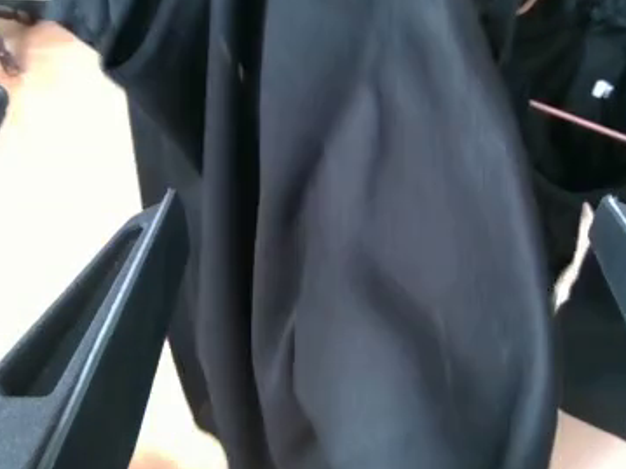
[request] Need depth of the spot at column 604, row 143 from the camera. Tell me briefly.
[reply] I'd say 0.46m.
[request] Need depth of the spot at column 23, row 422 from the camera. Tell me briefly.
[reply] I'd say 0.09m.
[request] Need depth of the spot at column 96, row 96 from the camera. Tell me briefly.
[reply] I'd say 2.02m.
